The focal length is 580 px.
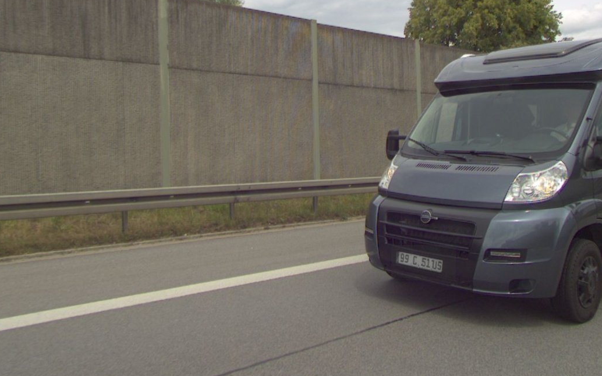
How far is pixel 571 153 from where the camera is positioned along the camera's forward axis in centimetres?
502

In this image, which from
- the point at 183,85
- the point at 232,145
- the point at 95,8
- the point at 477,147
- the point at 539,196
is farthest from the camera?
the point at 232,145

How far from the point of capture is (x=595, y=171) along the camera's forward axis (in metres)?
5.00

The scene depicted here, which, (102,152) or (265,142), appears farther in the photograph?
(265,142)

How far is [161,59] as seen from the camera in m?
10.9

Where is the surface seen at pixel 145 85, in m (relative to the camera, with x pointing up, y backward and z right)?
(1.85, -10.66, -2.93)

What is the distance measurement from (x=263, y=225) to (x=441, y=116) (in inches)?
182

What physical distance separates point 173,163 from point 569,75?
24.8 ft

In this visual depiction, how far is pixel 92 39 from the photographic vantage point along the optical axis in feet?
32.6

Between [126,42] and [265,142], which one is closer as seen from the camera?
[126,42]

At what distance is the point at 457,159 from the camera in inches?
224

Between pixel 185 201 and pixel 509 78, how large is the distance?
202 inches

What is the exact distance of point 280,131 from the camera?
42.3 ft

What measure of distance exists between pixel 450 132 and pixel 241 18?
6.57 m

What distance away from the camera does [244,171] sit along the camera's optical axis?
12244 millimetres

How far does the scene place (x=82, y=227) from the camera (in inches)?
337

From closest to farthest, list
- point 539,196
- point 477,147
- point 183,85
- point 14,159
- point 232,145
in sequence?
point 539,196
point 477,147
point 14,159
point 183,85
point 232,145

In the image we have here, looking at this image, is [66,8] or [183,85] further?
[183,85]

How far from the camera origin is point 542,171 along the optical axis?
508 cm

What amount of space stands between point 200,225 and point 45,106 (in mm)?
3241

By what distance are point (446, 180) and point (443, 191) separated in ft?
0.34

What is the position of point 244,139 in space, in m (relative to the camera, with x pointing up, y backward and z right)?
(1.00, -12.22, -1.21)

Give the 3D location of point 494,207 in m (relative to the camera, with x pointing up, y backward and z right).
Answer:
(-0.16, -5.02, 1.65)
